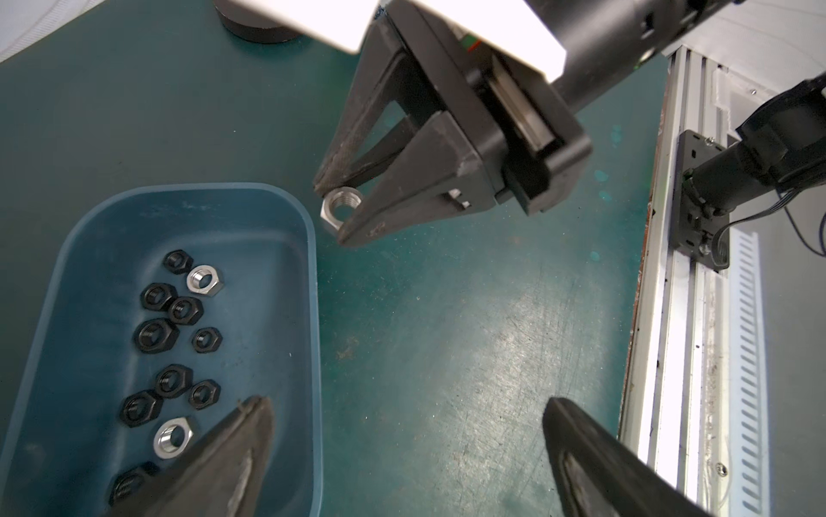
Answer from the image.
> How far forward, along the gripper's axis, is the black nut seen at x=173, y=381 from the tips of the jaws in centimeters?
Around 9.5 cm forward.
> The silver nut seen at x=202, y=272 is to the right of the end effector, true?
No.
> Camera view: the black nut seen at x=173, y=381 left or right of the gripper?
Left, I think.
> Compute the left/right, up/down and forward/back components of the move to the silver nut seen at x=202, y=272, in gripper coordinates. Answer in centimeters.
It's 17.7 cm left, 3.9 cm down and 15.2 cm forward in the gripper's frame.
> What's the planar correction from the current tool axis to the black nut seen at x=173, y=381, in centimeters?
Aligning the claw with the black nut seen at x=173, y=381 in the gripper frame takes 18.2 cm left and 9.8 cm down.
